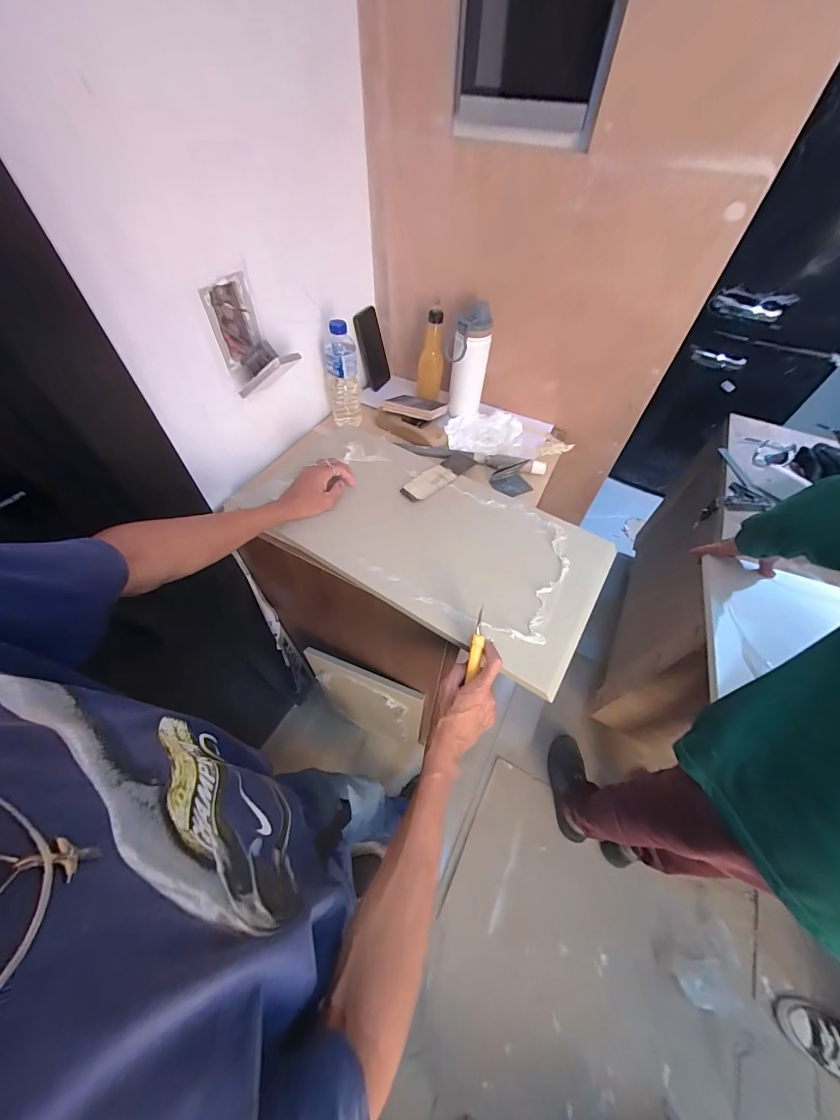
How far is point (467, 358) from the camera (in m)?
0.78
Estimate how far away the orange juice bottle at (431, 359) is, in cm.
88.8
